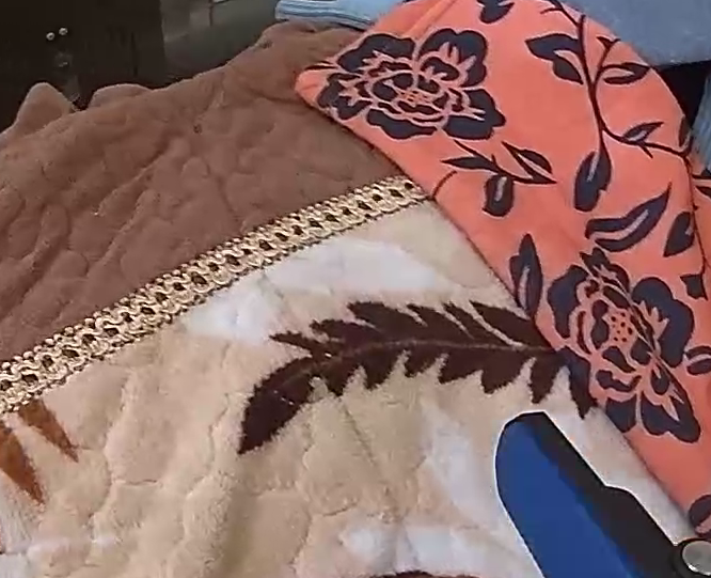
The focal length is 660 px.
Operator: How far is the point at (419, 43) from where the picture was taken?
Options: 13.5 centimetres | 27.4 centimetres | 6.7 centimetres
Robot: 27.4 centimetres
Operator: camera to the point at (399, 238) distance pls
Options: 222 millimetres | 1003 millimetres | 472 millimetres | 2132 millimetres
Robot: 222 millimetres
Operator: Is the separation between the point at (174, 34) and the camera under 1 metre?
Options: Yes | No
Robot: Yes
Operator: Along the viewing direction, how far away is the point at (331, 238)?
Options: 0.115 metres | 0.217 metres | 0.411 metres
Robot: 0.217 metres
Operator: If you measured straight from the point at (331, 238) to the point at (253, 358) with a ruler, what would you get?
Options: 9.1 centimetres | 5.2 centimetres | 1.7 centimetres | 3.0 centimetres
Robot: 5.2 centimetres
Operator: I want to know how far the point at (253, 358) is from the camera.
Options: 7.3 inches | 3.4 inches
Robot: 7.3 inches
